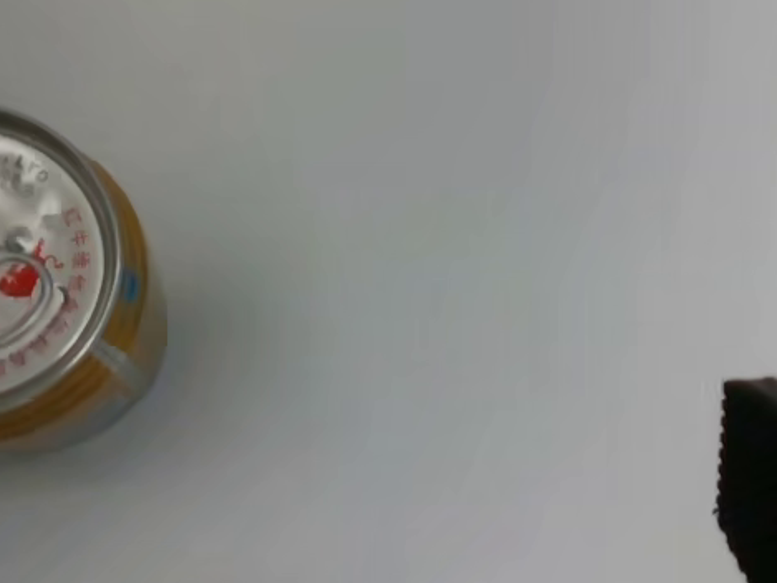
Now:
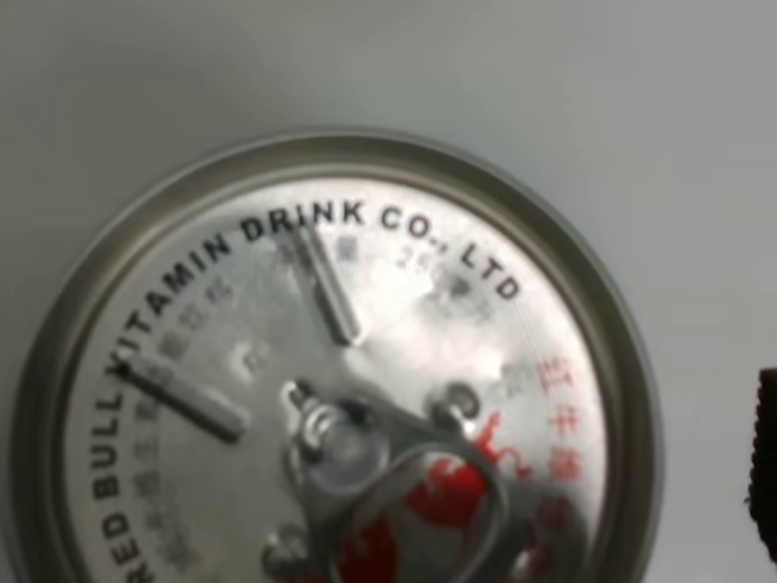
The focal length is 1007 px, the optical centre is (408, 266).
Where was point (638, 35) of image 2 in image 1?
[242, 66]
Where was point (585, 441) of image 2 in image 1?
[90, 247]
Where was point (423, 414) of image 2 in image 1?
[1, 243]
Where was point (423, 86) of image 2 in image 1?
[95, 110]
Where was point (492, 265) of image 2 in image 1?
[33, 165]
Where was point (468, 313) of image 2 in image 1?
[22, 191]
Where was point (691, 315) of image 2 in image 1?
[288, 240]
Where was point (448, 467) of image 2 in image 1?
[17, 268]
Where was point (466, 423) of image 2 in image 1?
[26, 245]
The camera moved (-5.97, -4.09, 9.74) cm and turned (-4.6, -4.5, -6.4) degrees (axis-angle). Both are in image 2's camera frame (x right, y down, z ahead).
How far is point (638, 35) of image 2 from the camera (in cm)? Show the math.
Match in image 1: (242, 66)
Lens distortion: small
With the camera's turn undone = (242, 66) rotated by (4.6, 4.5, 6.4) degrees = (348, -30)
Shift in x = 348 - 638 = -290 px
Pixels from centre = 348 - 408 = -60 px
Depth = (focal length · move right - pixels from centre · move ahead) / shift = (1007 · (-5.97) - (-60) · 9.74) / (-290) = (-6011.79 - (-584.4)) / (-290) = -5427.39 / (-290) = 18.7 cm
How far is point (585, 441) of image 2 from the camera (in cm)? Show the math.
Match in image 1: (90, 247)
Lens distortion: small
With the camera's turn undone = (90, 247) rotated by (4.6, 4.5, 6.4) degrees = (182, 137)
Shift in x = 182 - 585 = -403 px
Pixels from centre = 182 - 408 = -226 px
Depth = (focal length · move right - pixels from centre · move ahead) / shift = (1007 · (-5.97) - (-226) · 9.74) / (-403) = (-6011.79 - (-2201.24)) / (-403) = -3810.55 / (-403) = 9.5 cm
